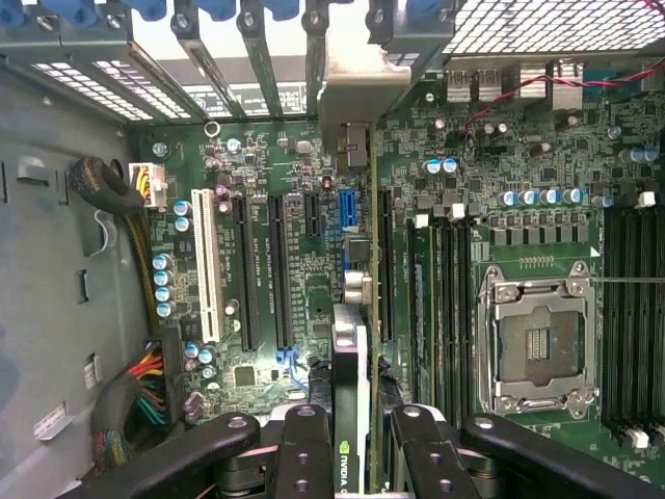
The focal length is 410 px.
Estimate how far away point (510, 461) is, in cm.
9.0
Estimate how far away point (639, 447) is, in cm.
24.8
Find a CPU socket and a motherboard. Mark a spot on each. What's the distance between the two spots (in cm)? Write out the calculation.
CPU socket: at (536, 324), depth: about 25.2 cm
Motherboard: at (521, 215), depth: about 24.8 cm
Gap in the image plane: about 6.8 cm
Depth gap = 25.2 - 24.8 = 0.4 cm
Distance = sqrt(gap in the image plane^2 + depth gap^2) = sqrt(6.8^2 + 0.4^2) = 6.8 cm
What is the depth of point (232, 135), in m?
0.235
